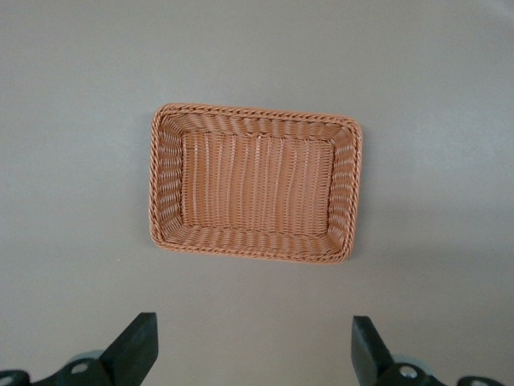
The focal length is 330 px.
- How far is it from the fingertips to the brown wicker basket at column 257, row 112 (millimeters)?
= 434
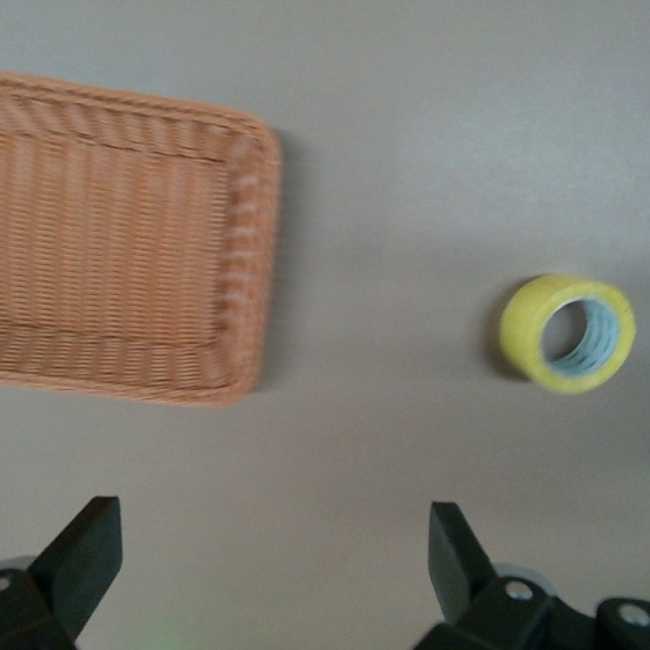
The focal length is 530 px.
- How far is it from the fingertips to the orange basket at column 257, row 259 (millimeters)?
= 292
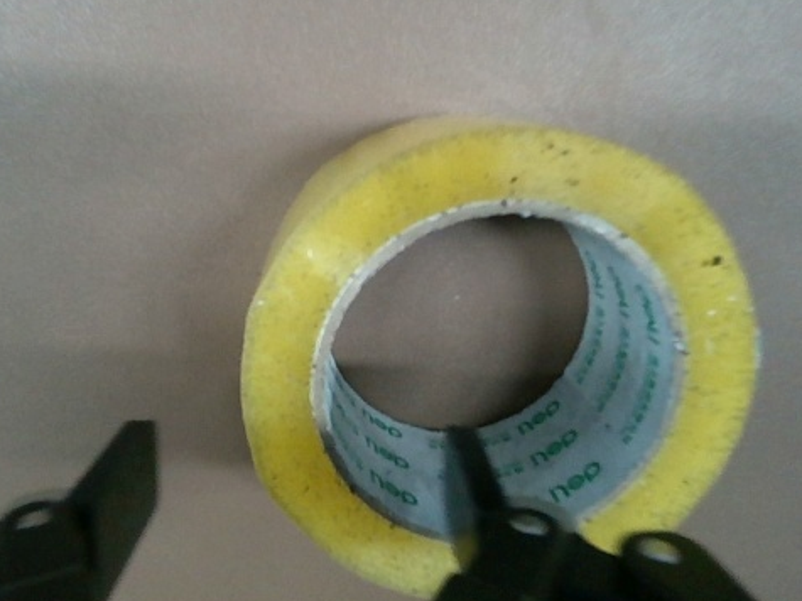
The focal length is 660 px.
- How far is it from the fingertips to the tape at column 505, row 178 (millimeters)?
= 92
